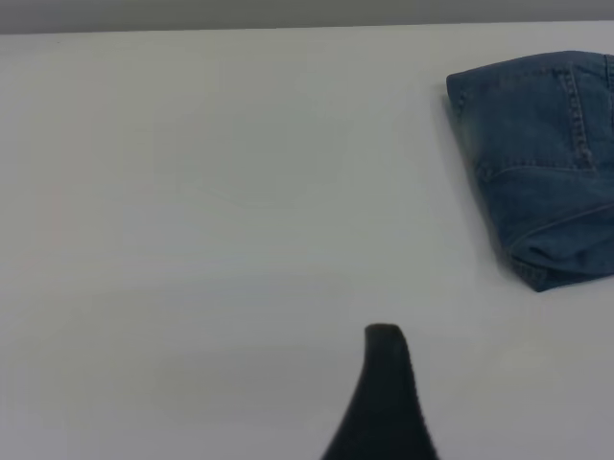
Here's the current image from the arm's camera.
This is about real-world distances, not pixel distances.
The estimated distance from the spot at (x=462, y=171) to the spot at (x=344, y=226) is 0.132m.
From the lens, the spot at (x=554, y=307) is about 0.475m away.
From the lens, the spot at (x=153, y=347) is about 0.448m away.
Looking through the camera, the spot at (x=414, y=322) is about 0.464m away.
